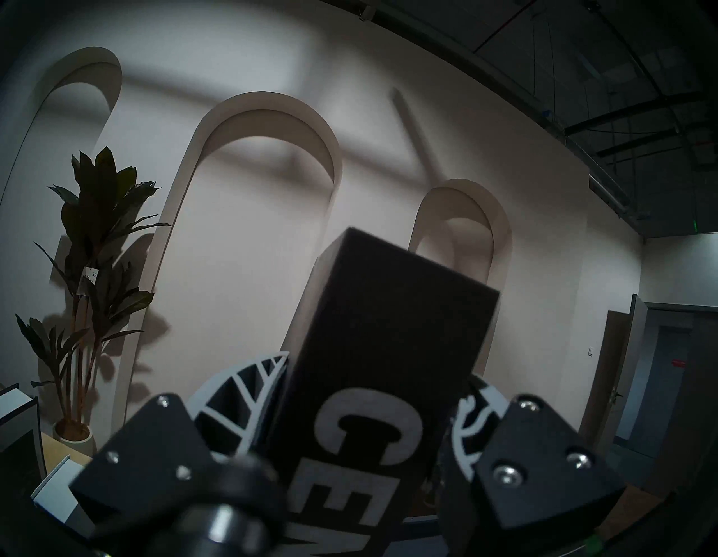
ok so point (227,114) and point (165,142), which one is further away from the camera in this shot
point (227,114)
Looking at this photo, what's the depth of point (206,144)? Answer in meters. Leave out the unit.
1.45
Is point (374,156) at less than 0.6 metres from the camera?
no
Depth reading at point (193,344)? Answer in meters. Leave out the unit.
1.44
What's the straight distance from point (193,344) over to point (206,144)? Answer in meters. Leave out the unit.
1.13
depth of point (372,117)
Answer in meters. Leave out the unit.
1.54
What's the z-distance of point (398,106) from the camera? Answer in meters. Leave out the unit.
1.58
